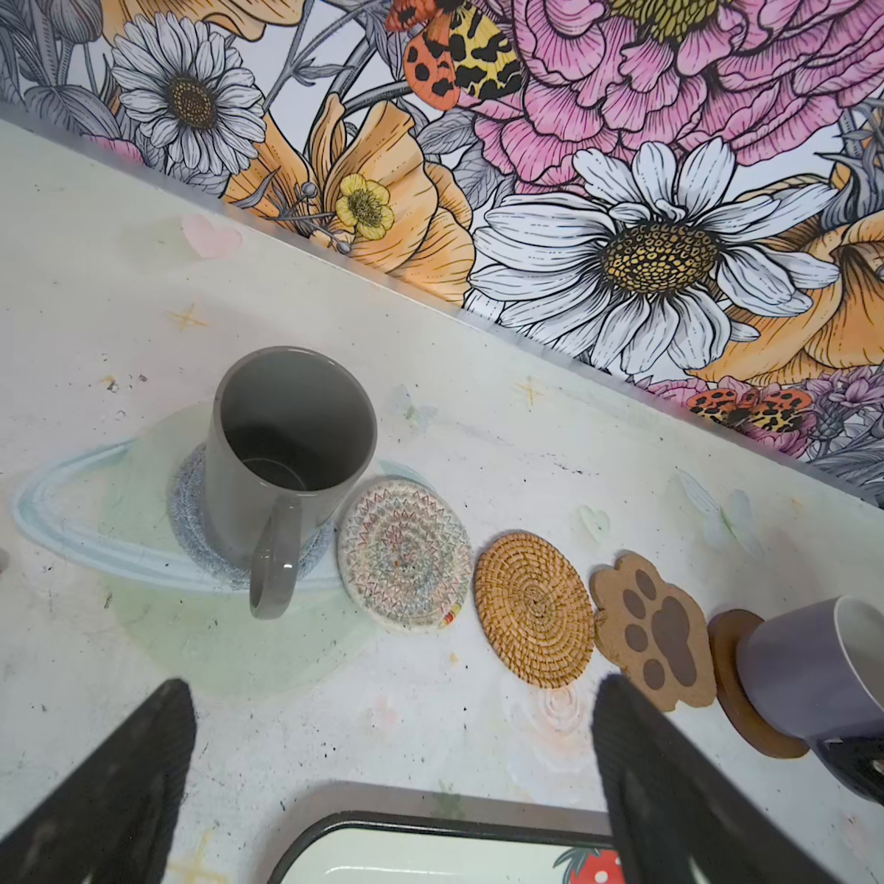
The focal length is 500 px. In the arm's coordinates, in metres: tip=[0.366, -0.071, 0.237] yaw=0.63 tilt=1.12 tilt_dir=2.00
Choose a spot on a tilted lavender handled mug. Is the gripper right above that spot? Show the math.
Tilted lavender handled mug: at (810, 672)
Going straight down, the gripper lands at: (229, 774)
Gap right in the picture: about 0.397 m
Gap up in the picture: about 0.059 m
Picture right, in the arm's axes = (cos(yaw), sin(yaw)) = (cos(0.63), sin(0.63)) = (0.808, 0.589)
Picture up, in the arm's axes = (-sin(yaw), cos(yaw)) = (-0.589, 0.808)
Move = gap right * picture right + gap up * picture up = 0.397 * (0.808, 0.589) + 0.059 * (-0.589, 0.808) = (0.286, 0.282) m
Goal = tip + move = (0.366, -0.071) + (0.286, 0.282) = (0.652, 0.211) m
Length of the move = sqrt(0.286^2 + 0.282^2) = 0.402 m
Lined up (within 0.02 m)? 0.402 >= 0.02, so no
